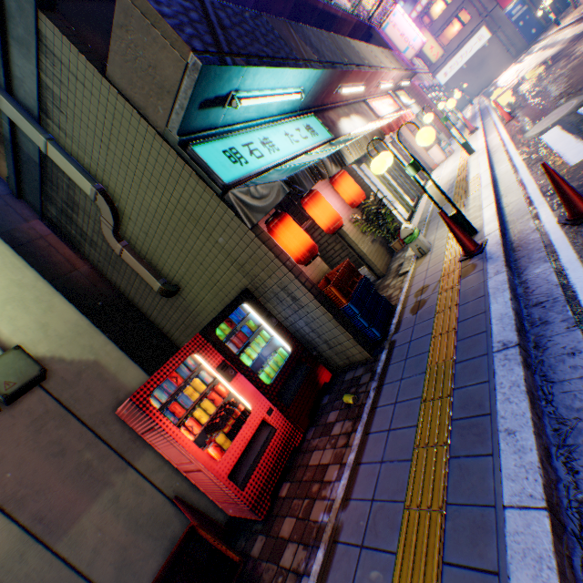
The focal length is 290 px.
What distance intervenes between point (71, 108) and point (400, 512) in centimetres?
657

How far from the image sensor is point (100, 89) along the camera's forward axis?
404 centimetres

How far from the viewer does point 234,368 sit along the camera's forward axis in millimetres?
3951

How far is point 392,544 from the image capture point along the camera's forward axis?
2092mm

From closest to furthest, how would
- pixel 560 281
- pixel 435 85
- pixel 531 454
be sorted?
pixel 531 454, pixel 560 281, pixel 435 85

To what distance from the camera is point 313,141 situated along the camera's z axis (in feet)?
21.2

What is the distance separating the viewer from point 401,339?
420 centimetres

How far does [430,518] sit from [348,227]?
608 cm

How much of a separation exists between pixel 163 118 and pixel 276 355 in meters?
3.70

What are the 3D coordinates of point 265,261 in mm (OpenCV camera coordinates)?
(-390, -444, 4375)

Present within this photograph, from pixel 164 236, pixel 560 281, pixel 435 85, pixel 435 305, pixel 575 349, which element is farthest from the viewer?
pixel 435 85

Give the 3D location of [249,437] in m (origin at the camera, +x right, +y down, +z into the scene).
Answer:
(-0.53, 1.83, 3.64)

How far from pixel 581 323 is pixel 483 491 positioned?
5.80 feet

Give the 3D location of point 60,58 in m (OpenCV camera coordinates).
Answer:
(-3.22, -3.24, 4.06)

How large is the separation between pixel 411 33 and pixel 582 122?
19.1 meters

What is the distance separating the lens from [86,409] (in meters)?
3.60

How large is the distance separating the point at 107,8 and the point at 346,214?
5.87m

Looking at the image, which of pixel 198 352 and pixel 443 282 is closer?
pixel 198 352

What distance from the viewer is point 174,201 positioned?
4.56 meters

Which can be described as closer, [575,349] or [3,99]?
[575,349]

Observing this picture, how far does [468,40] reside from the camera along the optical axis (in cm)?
3469

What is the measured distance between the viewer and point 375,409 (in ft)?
11.2

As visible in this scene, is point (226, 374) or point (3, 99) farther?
point (3, 99)
